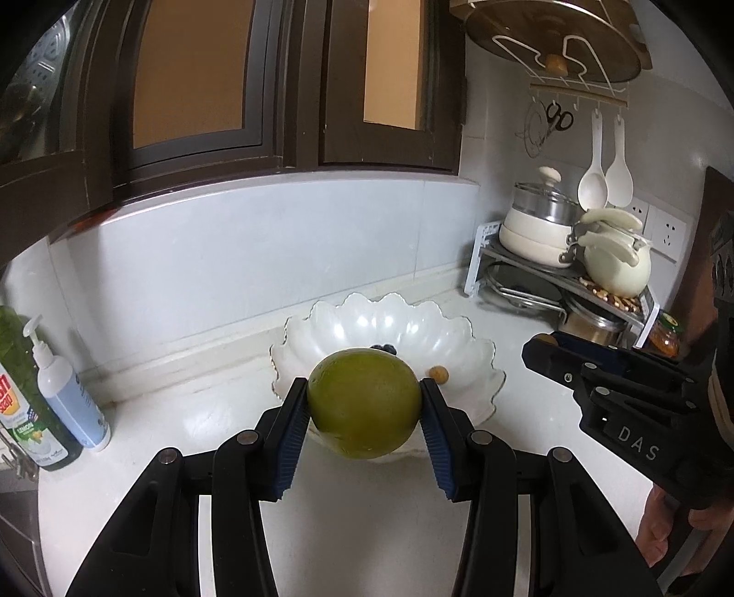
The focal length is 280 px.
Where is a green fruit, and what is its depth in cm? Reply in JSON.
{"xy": [363, 392], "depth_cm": 9.2}
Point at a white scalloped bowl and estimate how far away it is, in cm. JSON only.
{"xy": [426, 339], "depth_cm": 41.6}
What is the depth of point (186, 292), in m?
0.310
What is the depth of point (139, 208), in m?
0.234
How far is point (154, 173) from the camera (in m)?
0.310
